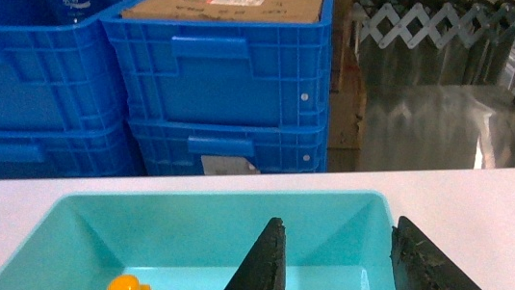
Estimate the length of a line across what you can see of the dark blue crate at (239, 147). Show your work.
Physical size ≈ 30.5 cm
Edges: (141, 147), (325, 147)
Size in pixels = 325 − 141 = 184 px
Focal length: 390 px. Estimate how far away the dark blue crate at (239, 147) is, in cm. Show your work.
Depth = focal length × physical size / size in pixels = 390 × 30.5 / 184 = 64.6 cm
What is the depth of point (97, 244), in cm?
39.7
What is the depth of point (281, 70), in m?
0.547
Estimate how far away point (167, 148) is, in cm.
63.2
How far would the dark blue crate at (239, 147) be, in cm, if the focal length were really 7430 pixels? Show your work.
Depth = focal length × physical size / size in pixels = 7430 × 30.5 / 184 = 1231.6 cm
